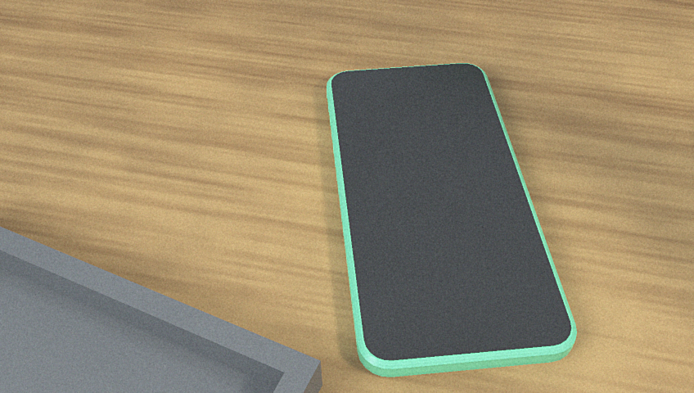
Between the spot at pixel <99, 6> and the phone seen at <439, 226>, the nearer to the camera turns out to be the phone seen at <439, 226>.
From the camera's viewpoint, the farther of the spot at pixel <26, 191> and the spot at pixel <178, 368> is the spot at pixel <26, 191>.
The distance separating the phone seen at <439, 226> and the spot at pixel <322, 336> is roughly 56 millimeters.
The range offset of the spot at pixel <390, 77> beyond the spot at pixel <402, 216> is 51 millimeters.
